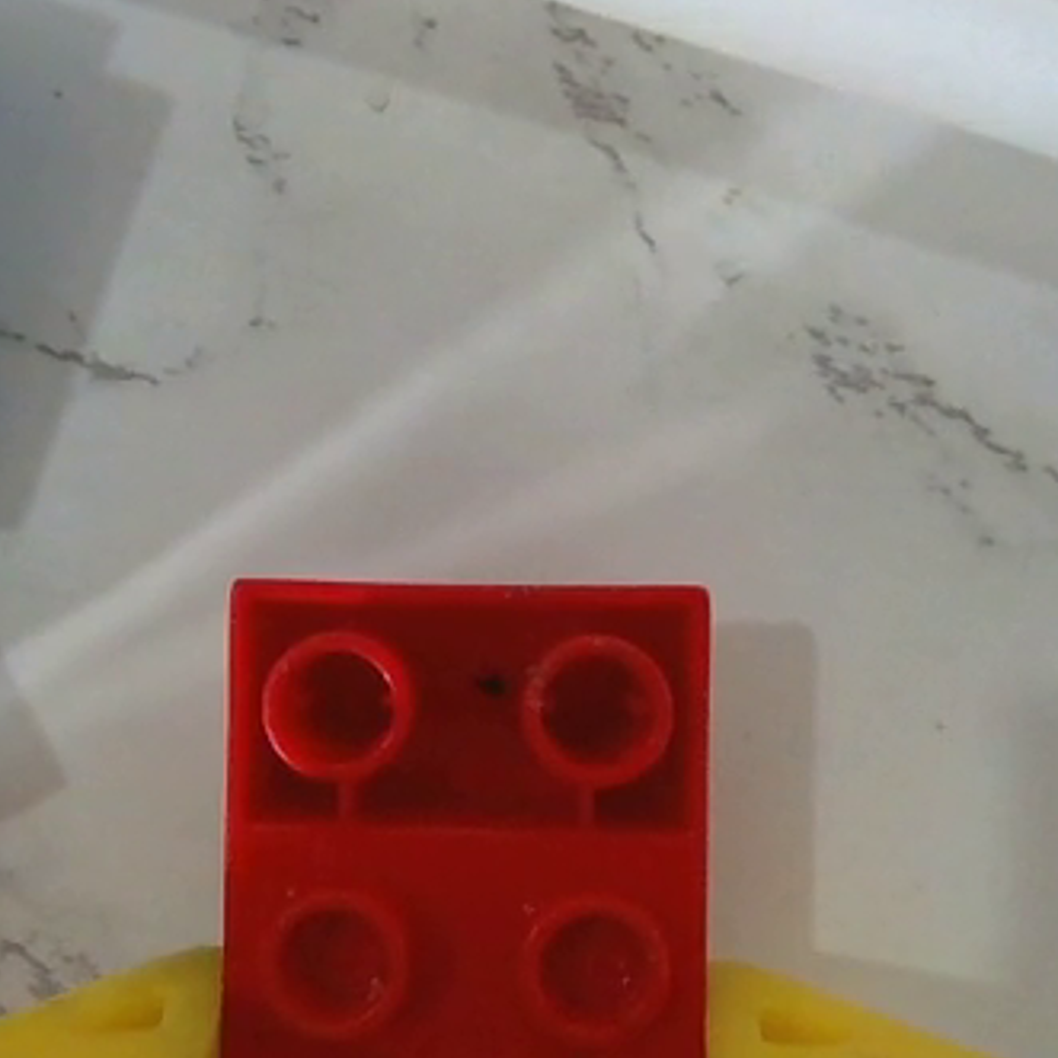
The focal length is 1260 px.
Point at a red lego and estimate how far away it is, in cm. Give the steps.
Location: (465, 765)
Edges: (228, 940), (705, 948)
Apparent size = √((705 − 228)² + (948 − 940)²) = 477 px
Real size ≈ 3.0 cm
Distance = focal length × real size / apparent size = 1260 × 3.0 / 477 = 7.9 cm
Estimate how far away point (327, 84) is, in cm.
10.4
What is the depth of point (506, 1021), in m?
0.078
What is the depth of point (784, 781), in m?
0.100
